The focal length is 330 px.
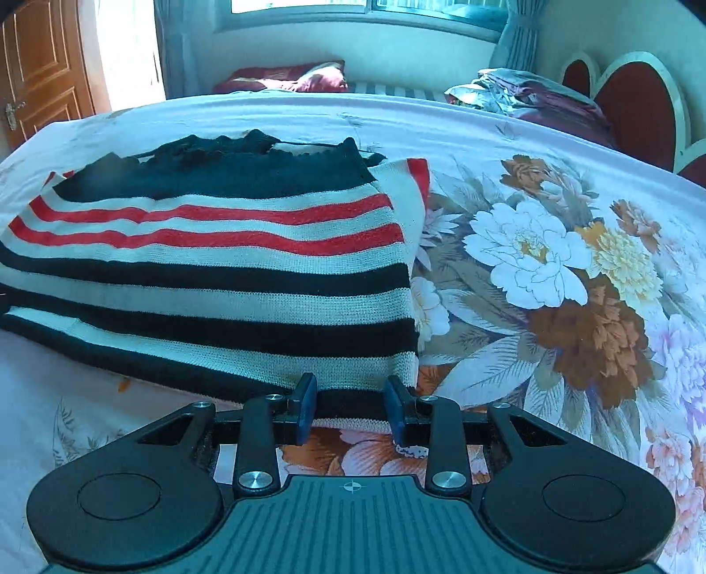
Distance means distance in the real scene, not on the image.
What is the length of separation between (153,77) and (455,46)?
3.205 meters

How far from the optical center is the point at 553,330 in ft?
0.653

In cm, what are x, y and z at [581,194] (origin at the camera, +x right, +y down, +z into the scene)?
(28.7, -13.9, 32.4)

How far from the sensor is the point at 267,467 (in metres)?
0.060

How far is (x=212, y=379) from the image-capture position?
6.32 inches

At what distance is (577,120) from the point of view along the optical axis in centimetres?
74.5

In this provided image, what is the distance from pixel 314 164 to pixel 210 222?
12.0 cm

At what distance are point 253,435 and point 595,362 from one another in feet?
0.726

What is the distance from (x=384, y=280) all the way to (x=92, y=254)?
0.747ft

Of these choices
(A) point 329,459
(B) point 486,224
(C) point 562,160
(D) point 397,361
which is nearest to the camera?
(A) point 329,459

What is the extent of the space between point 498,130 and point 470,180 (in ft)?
0.651

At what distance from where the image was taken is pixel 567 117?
2.444 ft

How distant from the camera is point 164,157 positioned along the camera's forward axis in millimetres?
321

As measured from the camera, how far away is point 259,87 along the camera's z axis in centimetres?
120.8

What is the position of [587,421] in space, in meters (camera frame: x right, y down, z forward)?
(0.143, 0.071, 0.155)

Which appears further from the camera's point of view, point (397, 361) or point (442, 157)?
point (442, 157)

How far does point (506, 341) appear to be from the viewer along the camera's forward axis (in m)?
0.193

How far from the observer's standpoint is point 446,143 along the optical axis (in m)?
0.371

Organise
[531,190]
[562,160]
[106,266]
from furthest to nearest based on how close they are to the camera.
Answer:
[562,160] → [531,190] → [106,266]

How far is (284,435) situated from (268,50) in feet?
6.741

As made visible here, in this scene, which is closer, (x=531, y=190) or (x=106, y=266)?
(x=106, y=266)

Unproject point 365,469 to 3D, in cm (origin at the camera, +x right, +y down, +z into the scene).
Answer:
(0.6, 7.8, 14.3)

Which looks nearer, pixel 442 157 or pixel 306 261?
pixel 306 261
